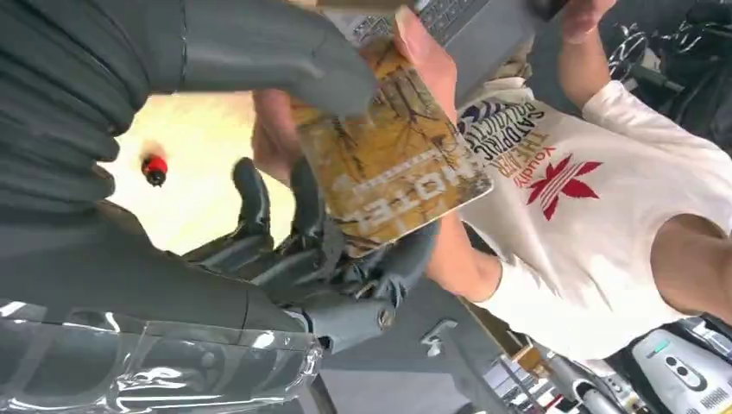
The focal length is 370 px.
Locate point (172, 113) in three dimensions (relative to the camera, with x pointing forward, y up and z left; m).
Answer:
(0.376, 0.098, 0.197)

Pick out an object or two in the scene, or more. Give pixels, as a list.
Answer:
- yellow-brown printed card (388, 155)

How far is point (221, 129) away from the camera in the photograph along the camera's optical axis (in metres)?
0.411

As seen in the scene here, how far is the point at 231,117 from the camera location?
40.8cm

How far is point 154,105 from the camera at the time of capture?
36.3 cm

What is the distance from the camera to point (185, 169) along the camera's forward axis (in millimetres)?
419

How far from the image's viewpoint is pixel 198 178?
1.421 feet

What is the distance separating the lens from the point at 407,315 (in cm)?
273.1

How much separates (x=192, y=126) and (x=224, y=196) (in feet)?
0.334

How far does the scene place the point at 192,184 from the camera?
0.435 meters

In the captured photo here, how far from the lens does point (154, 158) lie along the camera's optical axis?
1.277 feet

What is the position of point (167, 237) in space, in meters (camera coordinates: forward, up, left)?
(0.463, -0.035, 0.248)

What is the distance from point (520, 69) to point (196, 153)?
0.740 metres
